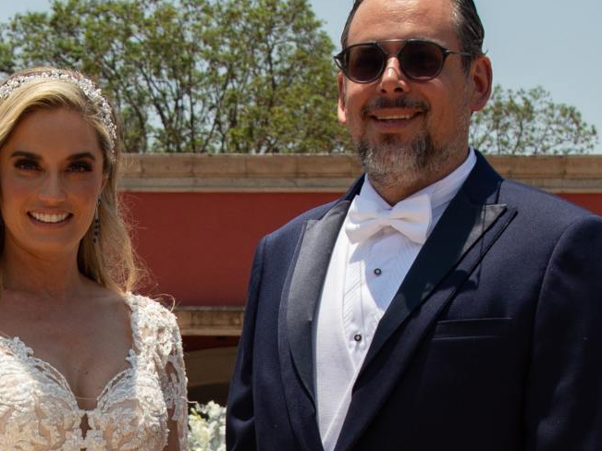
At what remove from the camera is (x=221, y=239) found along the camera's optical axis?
11.0m

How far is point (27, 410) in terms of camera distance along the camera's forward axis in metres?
2.77

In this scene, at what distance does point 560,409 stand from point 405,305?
12.4 inches

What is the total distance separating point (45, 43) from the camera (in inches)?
998

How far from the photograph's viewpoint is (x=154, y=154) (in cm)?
1075

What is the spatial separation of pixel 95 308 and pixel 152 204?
26.2ft

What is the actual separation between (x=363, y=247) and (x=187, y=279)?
8.68 m

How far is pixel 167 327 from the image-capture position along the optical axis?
313cm

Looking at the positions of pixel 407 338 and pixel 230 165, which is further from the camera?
pixel 230 165

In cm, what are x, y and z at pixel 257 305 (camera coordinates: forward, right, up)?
(263, -8, -15)

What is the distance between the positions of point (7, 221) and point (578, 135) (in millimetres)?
32375

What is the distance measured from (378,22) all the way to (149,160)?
849cm

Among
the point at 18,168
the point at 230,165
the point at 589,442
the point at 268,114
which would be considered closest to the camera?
the point at 589,442

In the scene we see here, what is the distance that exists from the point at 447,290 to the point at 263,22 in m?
23.9

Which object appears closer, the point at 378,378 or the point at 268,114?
the point at 378,378

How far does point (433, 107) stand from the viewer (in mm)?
2410

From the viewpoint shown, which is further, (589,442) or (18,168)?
(18,168)

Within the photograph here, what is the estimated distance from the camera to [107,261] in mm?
3171

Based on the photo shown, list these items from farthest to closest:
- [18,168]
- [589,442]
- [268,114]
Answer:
[268,114], [18,168], [589,442]

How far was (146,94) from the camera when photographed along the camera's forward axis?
25.8 m

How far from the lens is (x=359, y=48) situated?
8.01 ft

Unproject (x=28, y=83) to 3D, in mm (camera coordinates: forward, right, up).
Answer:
(2902, -579, 302)

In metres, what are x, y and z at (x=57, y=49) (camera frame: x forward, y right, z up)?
(25.31, -4.50, 3.26)
